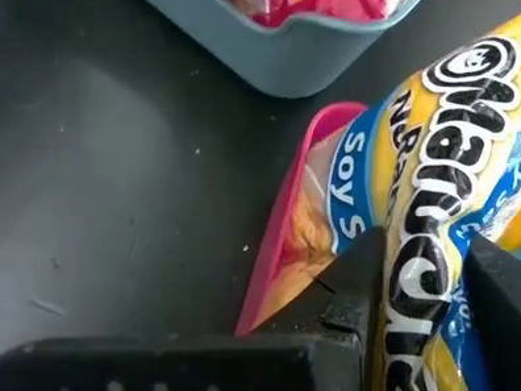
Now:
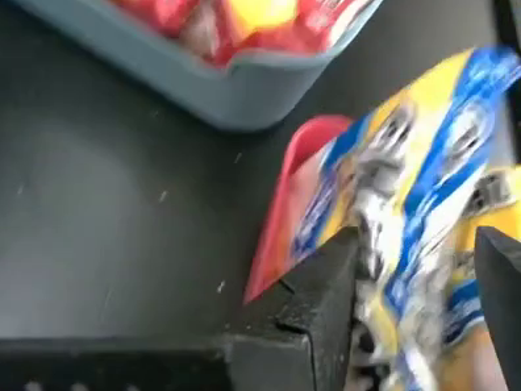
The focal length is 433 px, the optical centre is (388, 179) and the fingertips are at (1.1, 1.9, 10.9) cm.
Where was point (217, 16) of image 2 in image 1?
out of view
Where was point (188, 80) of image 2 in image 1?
[241, 37]
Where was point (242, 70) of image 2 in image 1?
[299, 28]
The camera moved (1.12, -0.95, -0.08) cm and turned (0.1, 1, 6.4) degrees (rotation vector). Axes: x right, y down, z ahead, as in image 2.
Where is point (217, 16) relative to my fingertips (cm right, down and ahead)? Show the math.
Match in image 1: out of view, so can't triangulate
Estimated depth ≈ 17.3 cm
Right of the camera = (x - centre x) * depth / focal length = (217 - 388) * 17.3 / 433 = -6.8 cm
Down from the camera = (y - centre y) * depth / focal length = (16 - 179) * 17.3 / 433 = -6.5 cm
Offset = (right, down, depth) - fingertips = (-6.8, -6.5, 17.3) - (1.1, 1.9, 10.9) = (-7.9, -8.4, 6.4) cm
Would the fingertips close on that exact spot? no
